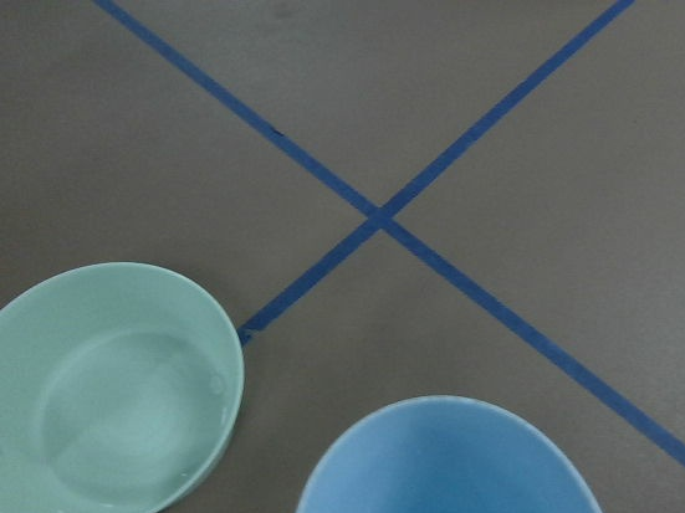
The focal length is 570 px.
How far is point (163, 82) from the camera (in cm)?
38.3
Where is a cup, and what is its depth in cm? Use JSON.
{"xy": [443, 497], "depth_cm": 18.1}
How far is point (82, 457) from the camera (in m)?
0.264
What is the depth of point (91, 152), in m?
0.353
